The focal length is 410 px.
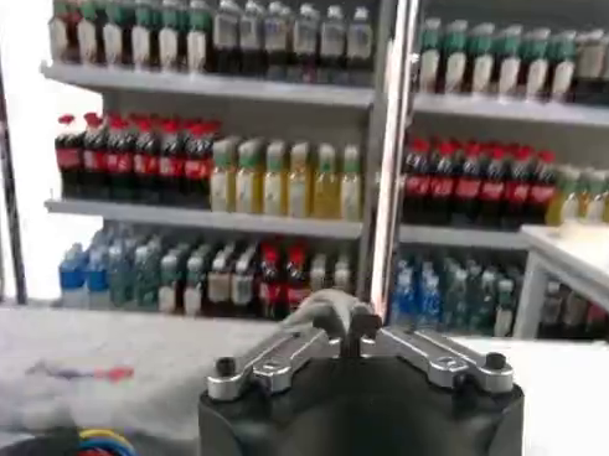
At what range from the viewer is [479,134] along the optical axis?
1.366 metres

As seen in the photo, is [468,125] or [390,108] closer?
[390,108]

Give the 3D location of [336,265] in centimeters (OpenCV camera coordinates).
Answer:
(10.0, 11.6, 125.1)

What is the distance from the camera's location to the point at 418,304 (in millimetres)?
1169

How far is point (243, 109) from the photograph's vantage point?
1.430 meters

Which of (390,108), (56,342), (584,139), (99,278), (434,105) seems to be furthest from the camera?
(584,139)

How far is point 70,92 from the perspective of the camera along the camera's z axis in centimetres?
174.3

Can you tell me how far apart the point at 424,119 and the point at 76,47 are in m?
1.041

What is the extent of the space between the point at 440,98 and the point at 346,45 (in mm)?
288

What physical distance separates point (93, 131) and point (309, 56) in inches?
24.55

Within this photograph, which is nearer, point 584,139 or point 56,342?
point 56,342

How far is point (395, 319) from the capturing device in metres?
1.175

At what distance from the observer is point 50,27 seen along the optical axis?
112.9 cm

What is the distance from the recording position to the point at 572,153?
1.380m

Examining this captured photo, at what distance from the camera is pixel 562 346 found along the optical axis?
15.25 inches

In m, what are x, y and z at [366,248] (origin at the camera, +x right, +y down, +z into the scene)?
(0.167, 0.055, 1.090)

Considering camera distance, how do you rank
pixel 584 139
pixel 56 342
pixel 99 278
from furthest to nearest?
1. pixel 584 139
2. pixel 99 278
3. pixel 56 342

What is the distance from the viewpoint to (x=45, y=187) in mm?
1858

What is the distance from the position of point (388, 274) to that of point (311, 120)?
2.139 ft

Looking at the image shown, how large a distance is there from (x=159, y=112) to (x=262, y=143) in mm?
469

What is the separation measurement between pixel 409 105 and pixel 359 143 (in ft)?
1.603

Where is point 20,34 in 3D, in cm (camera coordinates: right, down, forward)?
(-112.9, -77.3, 173.5)

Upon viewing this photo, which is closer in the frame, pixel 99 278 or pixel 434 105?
pixel 434 105
